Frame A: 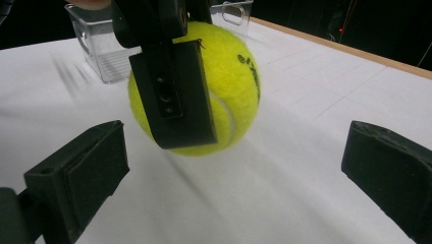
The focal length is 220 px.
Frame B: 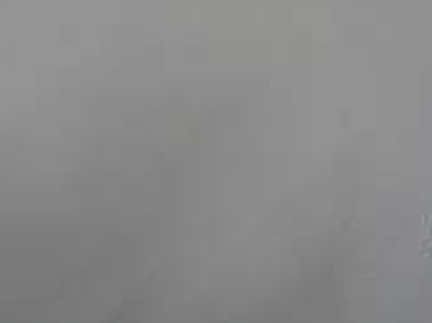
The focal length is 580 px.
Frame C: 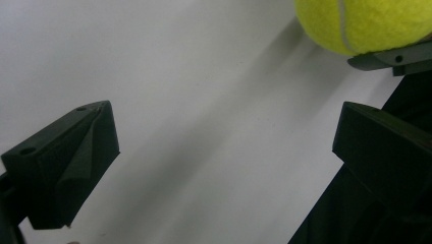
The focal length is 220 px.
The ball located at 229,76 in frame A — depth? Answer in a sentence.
The scene depth at the ball located at 229,76 in frame A is 3.5 in.
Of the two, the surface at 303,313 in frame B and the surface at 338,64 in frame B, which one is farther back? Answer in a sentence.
Of the pair the surface at 303,313 in frame B and the surface at 338,64 in frame B, the one farther out is the surface at 338,64 in frame B.
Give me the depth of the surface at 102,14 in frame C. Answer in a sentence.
Measured from the camera, the surface at 102,14 in frame C is 5.1 in away.
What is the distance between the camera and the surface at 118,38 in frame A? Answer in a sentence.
The estimated depth of the surface at 118,38 in frame A from the camera is 2.7 in.
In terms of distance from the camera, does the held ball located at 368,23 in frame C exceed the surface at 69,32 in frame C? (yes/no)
no
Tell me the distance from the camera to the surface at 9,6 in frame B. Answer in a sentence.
The distance from the camera to the surface at 9,6 in frame B is 7.2 in.
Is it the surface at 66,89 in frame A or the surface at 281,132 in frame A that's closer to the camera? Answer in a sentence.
Between the surface at 66,89 in frame A and the surface at 281,132 in frame A, the lens is nearest to the surface at 281,132 in frame A.
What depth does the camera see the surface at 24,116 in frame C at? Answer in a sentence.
Along the camera's viewing axis, the surface at 24,116 in frame C is 4.8 in out.
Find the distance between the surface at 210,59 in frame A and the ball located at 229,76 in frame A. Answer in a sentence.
The surface at 210,59 in frame A and the ball located at 229,76 in frame A are 0.4 in apart.
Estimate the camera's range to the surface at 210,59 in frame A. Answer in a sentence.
The camera is separated from the surface at 210,59 in frame A by 3.5 in.
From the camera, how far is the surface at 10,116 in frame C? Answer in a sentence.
The camera is separated from the surface at 10,116 in frame C by 4.7 in.
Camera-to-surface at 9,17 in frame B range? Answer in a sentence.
In camera coordinates, the surface at 9,17 in frame B has a depth of 7.1 in.
